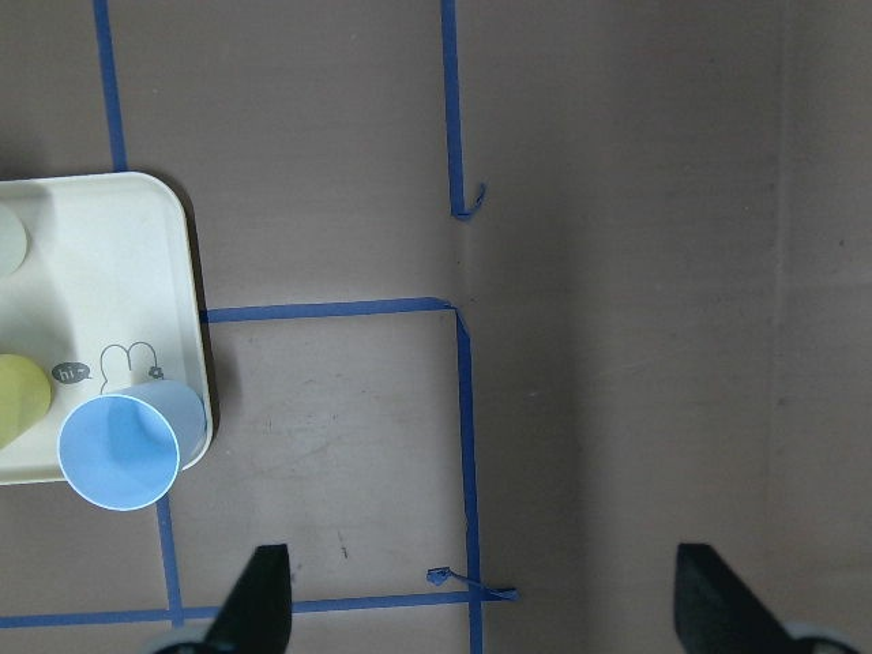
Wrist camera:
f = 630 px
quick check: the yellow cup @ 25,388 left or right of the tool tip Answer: left
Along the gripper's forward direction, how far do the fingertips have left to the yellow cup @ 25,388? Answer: 275 mm
